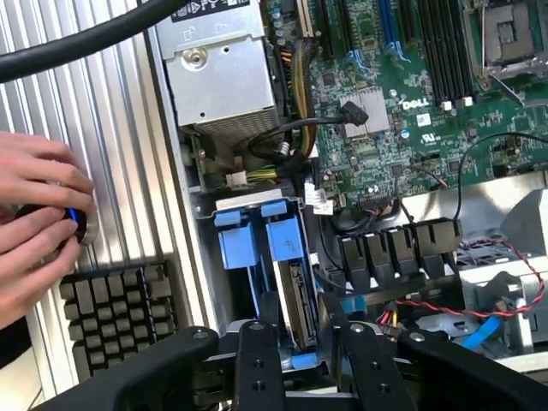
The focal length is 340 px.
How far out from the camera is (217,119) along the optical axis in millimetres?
214

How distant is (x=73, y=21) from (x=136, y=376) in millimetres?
442

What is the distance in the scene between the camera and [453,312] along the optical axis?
271mm

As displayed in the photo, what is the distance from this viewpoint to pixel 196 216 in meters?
0.219

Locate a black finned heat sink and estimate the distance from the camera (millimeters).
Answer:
(120, 309), 364 millimeters

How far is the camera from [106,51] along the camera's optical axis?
38.7 cm

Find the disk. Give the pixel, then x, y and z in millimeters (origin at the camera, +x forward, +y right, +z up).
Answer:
(294, 300), at (232, 15, -62)

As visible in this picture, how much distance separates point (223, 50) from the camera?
0.210 meters

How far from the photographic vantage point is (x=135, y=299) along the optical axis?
1.183ft

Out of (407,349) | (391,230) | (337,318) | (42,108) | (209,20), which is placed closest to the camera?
(407,349)

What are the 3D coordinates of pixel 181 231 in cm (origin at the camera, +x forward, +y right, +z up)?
(38.8, -10.6, -2.6)

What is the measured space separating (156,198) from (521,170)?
0.397 metres

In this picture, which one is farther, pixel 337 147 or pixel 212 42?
pixel 337 147

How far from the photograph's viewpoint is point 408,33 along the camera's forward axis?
0.339 meters

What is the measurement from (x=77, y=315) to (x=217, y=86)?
309 mm

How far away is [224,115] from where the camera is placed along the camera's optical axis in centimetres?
21.3

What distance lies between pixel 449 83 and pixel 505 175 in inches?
4.36

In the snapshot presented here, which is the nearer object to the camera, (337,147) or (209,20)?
(209,20)

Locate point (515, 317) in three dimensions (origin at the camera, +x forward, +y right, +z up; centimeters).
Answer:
(21.5, 15.7, -7.0)
